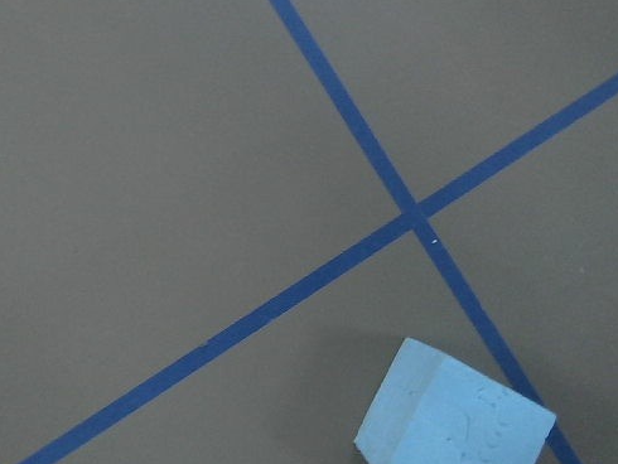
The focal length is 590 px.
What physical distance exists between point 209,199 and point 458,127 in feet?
0.471

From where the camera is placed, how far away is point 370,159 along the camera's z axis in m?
0.323

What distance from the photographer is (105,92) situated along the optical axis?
0.305m

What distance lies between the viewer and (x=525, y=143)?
335 mm

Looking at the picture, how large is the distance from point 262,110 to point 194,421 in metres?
0.168

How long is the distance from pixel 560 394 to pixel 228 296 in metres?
0.190

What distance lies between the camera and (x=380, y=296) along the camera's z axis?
32.0cm

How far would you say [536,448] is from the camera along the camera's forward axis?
26.5 cm

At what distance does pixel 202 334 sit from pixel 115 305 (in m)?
0.047

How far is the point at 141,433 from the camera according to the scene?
0.299 m

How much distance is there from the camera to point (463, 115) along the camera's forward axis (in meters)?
0.331

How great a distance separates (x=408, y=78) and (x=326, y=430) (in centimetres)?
19.6

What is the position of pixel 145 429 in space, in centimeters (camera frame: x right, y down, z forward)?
(-8.4, 10.1, 29.9)

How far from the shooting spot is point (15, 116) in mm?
298

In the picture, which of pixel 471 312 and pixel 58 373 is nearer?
pixel 58 373

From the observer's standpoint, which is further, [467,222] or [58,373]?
[467,222]

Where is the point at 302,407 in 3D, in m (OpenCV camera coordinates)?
(-0.004, 0.093, 0.311)

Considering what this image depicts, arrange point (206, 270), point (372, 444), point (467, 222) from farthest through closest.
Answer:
point (467, 222), point (206, 270), point (372, 444)

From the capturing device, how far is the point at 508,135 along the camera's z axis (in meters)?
0.334

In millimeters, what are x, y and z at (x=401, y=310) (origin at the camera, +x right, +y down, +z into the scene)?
(50, 43, 322)

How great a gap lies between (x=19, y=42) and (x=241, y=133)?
0.126m

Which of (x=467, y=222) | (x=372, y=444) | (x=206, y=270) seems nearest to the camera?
(x=372, y=444)
